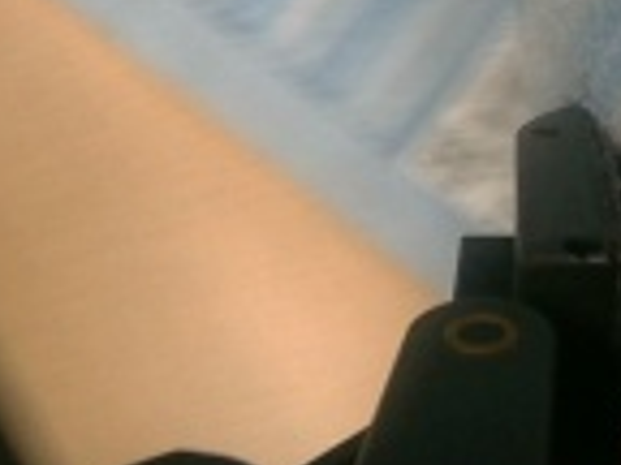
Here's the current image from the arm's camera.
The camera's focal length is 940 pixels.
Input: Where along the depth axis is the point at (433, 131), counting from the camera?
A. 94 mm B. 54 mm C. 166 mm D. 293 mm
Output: C
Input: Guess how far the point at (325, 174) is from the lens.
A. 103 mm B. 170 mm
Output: B
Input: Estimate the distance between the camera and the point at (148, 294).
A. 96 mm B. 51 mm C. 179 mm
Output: C
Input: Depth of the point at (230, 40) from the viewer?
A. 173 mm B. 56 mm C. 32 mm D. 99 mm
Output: A
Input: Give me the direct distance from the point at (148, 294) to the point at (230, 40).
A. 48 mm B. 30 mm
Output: A
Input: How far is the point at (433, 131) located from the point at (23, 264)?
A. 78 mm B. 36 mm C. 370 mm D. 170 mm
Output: A
